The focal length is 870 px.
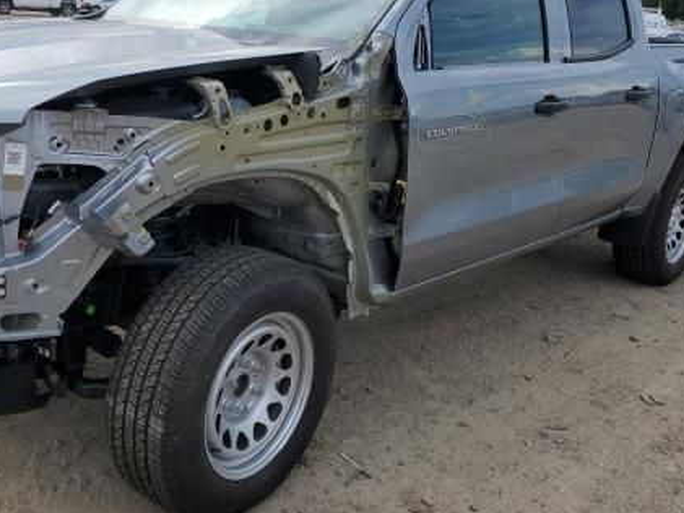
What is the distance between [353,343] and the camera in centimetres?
454

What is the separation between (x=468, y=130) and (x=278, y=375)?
1.31 meters

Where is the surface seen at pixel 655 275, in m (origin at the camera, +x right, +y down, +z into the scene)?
(2.04, 0.12, 5.83)

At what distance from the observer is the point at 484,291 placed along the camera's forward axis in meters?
5.56

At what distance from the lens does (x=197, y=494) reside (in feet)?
9.09

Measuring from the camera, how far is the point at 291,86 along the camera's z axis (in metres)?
2.90

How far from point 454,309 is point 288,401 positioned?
7.17 feet

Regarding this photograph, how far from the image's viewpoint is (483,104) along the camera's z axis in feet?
12.1

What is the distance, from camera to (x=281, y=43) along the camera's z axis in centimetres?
349

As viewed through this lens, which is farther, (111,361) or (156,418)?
(111,361)

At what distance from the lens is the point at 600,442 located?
3786mm

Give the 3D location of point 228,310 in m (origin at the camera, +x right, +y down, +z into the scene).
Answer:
(-0.36, 0.17, 2.72)

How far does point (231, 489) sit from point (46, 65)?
150 cm

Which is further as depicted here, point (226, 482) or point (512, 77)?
point (512, 77)

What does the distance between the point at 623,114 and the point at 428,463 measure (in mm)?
2387

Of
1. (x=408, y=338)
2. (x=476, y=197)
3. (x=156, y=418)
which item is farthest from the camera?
(x=408, y=338)

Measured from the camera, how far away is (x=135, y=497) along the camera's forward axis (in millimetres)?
3083

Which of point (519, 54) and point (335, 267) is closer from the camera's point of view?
point (335, 267)

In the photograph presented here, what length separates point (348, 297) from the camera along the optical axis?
3435 millimetres

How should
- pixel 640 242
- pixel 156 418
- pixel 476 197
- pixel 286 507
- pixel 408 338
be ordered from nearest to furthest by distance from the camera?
pixel 156 418, pixel 286 507, pixel 476 197, pixel 408 338, pixel 640 242

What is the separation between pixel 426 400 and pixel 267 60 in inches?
73.7

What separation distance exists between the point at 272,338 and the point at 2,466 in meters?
1.15

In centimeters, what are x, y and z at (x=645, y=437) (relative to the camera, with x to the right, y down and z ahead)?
(129, 77, 386)
